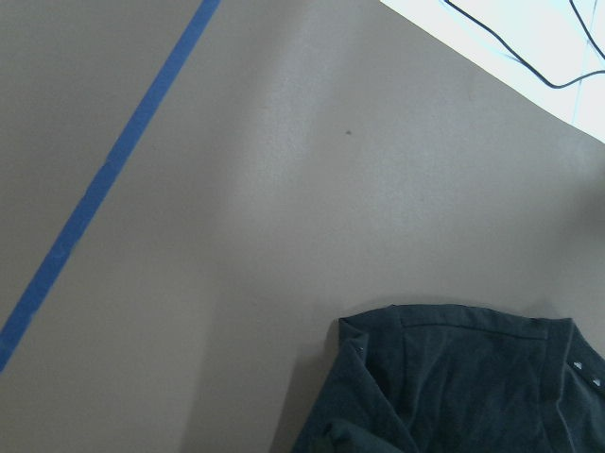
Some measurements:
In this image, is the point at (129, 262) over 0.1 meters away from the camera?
yes
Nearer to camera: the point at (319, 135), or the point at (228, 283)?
point at (228, 283)
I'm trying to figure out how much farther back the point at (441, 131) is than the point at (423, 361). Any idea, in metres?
0.058
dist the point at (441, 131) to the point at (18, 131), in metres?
0.265
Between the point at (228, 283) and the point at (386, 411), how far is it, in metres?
0.114
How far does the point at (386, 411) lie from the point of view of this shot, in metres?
0.248
